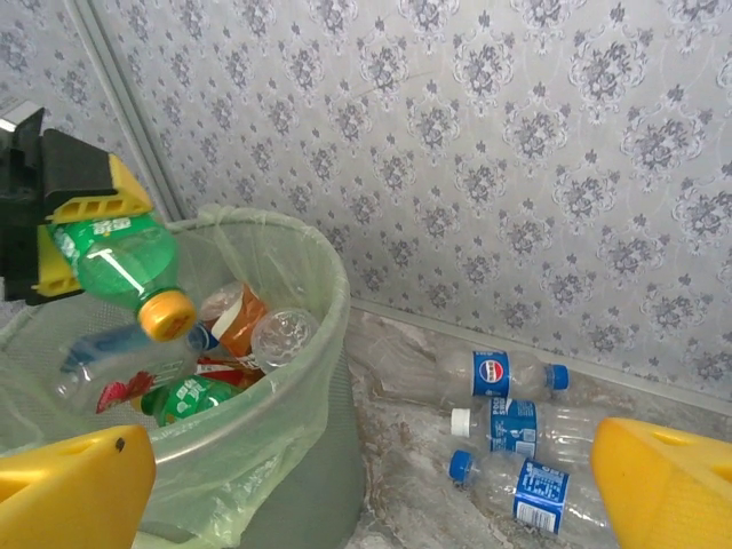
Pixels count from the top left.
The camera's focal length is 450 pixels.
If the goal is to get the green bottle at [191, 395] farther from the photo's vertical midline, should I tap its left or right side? right
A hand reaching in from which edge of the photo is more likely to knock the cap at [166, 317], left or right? left
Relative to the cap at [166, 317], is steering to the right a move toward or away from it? away from
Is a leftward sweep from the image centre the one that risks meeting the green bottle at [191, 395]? yes
